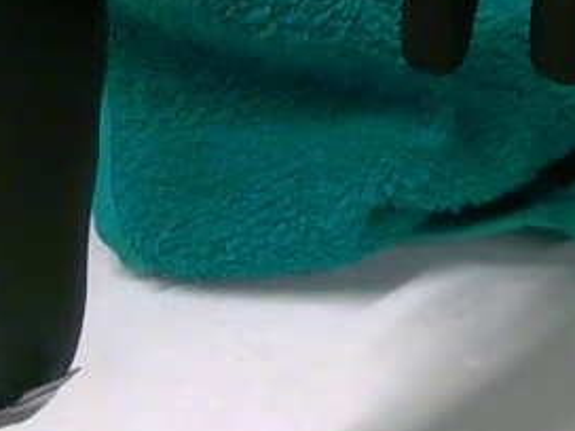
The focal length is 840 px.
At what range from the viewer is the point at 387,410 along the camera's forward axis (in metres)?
0.228

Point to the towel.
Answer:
[385,98]

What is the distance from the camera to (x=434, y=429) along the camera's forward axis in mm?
221

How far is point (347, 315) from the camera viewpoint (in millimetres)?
255

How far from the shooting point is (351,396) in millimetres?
234
